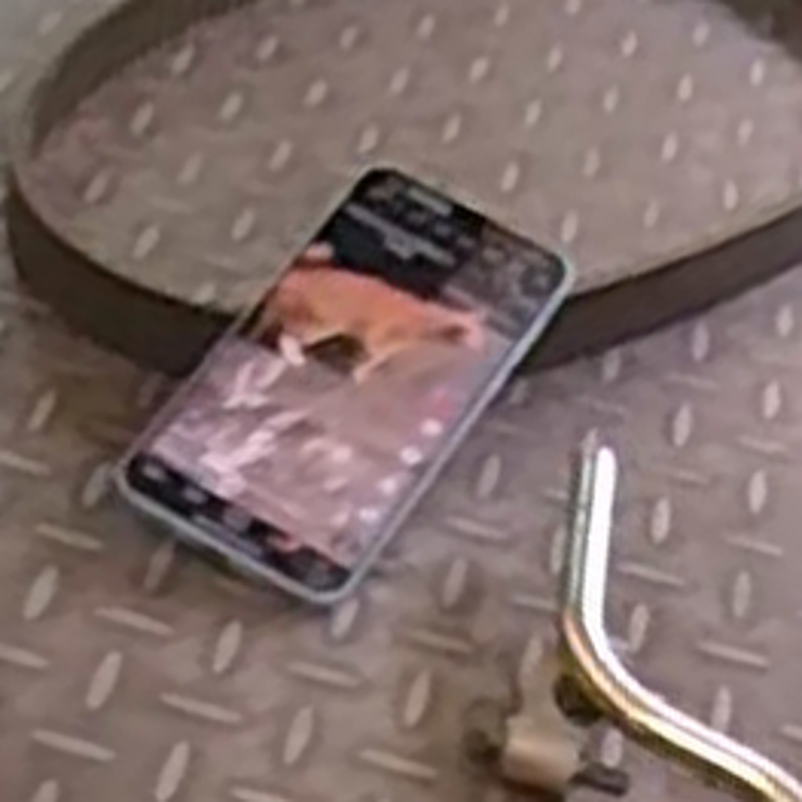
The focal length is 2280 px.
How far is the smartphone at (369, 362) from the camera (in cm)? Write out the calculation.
Edges: (473, 207), (214, 558)
True size parallel to the image plane ≈ 13.4 cm
Size in pixels = sqrt((473 - 214)^2 + (558 - 207)^2) = 436 px
Depth = focal length * true size / size in pixels = 2280 * 13.4 / 436 = 70.1 cm
